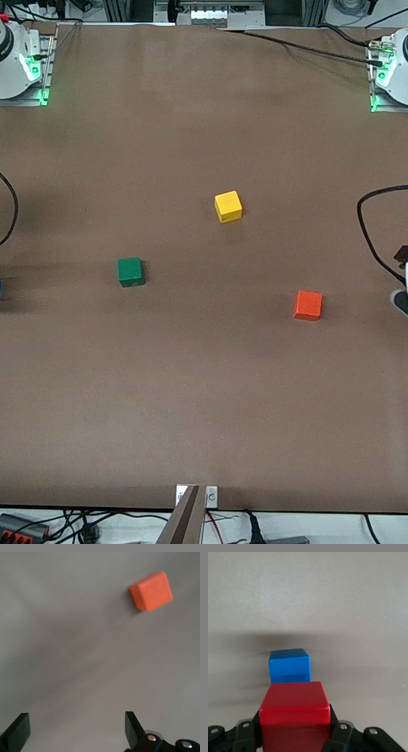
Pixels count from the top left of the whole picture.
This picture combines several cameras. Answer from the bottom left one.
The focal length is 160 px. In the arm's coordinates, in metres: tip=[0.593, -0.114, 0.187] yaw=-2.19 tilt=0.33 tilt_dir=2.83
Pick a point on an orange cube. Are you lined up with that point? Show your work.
Orange cube: at (151, 591)
Where the gripper would land: (73, 647)
Offset right in the picture ≈ 0.137 m
Offset up in the picture ≈ 0.111 m
Picture right, in the arm's axes = (cos(yaw), sin(yaw)) = (cos(-2.19), sin(-2.19)) = (-0.580, -0.814)
Picture up, in the arm's axes = (-sin(yaw), cos(yaw)) = (0.814, -0.580)
Move = offset right × picture right + offset up × picture up = 0.137 × (-0.580, -0.814) + 0.111 × (0.814, -0.580) = (0.011, -0.176) m
Goal = tip + move = (0.593, -0.114) + (0.011, -0.176) = (0.604, -0.290) m
Distance to move = √(0.011² + (-0.176)²) = 0.176 m
Lined up (within 0.02 m)? 0.176 ≥ 0.02, so no
